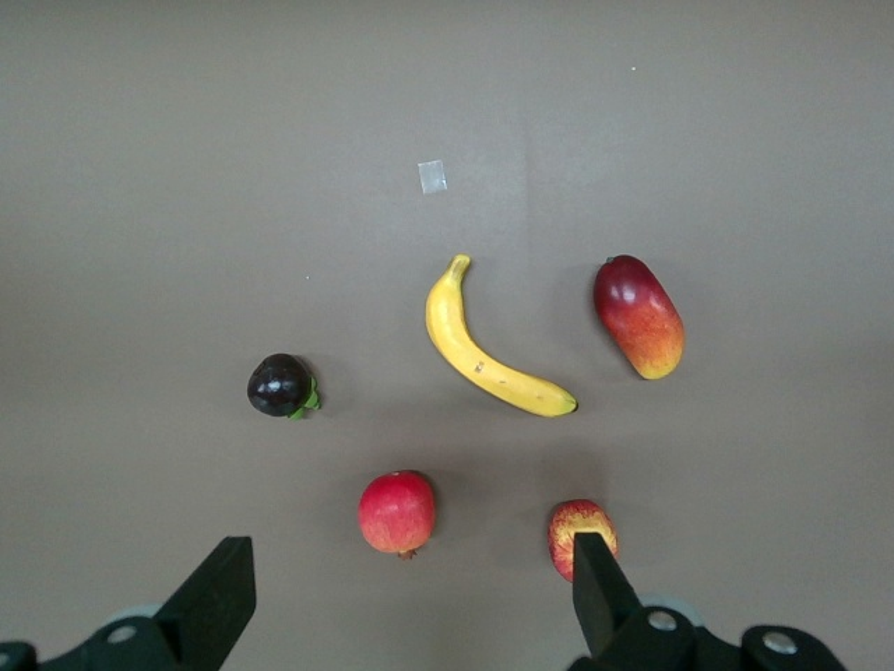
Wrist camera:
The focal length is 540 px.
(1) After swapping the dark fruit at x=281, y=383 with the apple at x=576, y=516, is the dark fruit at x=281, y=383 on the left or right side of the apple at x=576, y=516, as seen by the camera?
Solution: Right.
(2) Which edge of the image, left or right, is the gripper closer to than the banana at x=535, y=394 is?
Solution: Left.
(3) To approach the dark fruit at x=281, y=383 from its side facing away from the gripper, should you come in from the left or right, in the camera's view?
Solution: Left.
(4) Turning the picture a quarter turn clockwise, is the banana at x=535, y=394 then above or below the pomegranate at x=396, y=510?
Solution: Below.
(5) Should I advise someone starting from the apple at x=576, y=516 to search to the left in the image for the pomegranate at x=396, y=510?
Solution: Yes.
